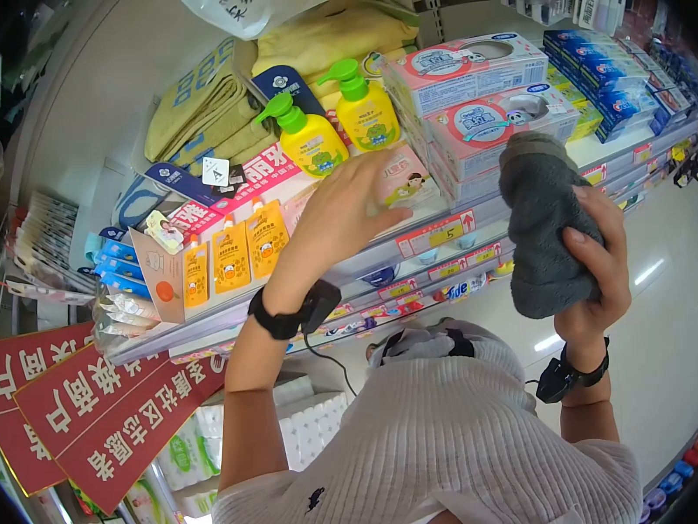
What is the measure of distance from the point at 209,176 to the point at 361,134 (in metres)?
0.21

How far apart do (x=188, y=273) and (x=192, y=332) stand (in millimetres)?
111

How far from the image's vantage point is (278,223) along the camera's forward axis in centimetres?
37.5

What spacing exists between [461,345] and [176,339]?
54.6cm

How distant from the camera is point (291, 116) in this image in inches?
10.39

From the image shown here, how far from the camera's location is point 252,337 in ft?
0.88

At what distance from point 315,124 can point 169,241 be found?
335 millimetres

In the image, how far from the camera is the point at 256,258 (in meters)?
0.38

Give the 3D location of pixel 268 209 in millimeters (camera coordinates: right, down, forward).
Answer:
(-122, -80, 392)

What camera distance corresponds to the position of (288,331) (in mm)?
273

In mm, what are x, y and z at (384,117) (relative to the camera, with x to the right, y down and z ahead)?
(44, -177, 296)

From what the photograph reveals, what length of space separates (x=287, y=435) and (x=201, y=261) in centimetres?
76.0

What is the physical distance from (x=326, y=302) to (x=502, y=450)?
23.8 centimetres

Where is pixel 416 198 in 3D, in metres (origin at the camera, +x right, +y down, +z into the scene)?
(0.080, -0.075, 0.307)

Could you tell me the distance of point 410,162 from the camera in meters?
0.32

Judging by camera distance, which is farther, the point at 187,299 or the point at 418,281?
the point at 418,281

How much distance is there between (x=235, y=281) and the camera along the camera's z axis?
1.279ft

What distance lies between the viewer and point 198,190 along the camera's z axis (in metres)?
0.36

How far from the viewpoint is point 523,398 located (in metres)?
0.27
